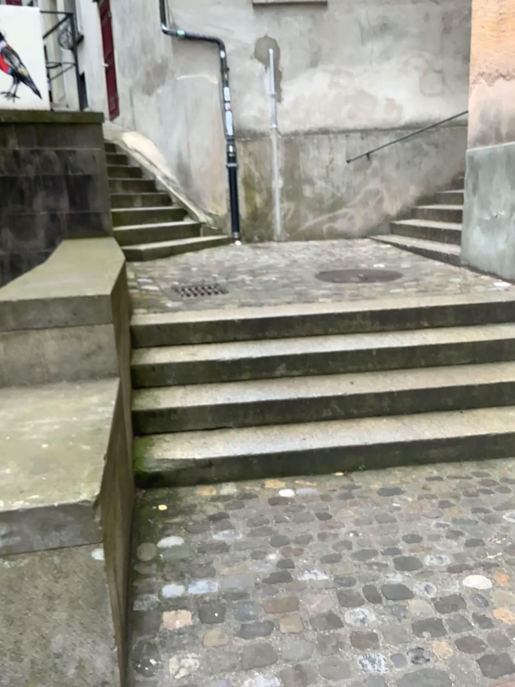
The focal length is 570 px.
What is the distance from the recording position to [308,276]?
178 inches

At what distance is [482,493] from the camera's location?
2566mm

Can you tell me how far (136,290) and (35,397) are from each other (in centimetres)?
231

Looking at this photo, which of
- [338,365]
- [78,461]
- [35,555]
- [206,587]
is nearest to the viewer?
[35,555]

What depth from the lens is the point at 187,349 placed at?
339 centimetres

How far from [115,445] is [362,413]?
4.96 feet

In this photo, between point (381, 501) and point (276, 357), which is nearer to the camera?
point (381, 501)

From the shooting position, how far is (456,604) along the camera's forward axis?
1911mm

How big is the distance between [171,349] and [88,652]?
2.05 meters

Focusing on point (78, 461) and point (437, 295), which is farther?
point (437, 295)

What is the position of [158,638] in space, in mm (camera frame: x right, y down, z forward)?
(-309, 952, 1807)

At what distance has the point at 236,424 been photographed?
118 inches

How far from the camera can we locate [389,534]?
2.31m

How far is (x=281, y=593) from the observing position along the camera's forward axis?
1.99m

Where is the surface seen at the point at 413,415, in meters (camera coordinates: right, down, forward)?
(0.83, 0.42, 3.05)

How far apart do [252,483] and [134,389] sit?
0.88 metres

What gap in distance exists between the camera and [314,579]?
205cm

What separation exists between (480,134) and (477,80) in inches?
15.6

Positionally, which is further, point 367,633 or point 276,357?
point 276,357

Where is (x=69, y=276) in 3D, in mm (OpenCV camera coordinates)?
(-845, -269, 2600)

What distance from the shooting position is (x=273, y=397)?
3.14 meters

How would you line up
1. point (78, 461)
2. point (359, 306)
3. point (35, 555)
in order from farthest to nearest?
point (359, 306) > point (78, 461) > point (35, 555)

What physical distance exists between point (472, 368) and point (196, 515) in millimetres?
1835
